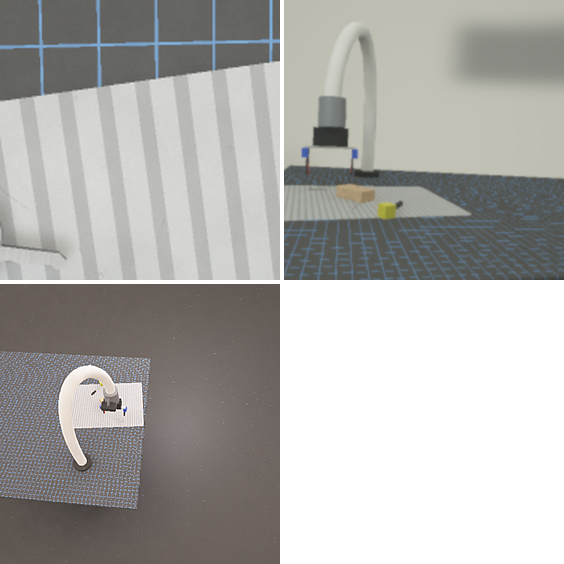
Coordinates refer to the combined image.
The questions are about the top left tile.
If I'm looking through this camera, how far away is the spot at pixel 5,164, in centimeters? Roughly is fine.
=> I'd say 18 cm.
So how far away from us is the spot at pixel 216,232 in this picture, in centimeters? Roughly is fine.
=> About 20 cm from the camera.
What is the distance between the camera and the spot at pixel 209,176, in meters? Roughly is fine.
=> Approximately 0.19 m.
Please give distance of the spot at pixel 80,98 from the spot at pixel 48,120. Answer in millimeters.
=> Around 13 mm.
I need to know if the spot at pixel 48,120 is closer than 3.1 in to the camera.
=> No.
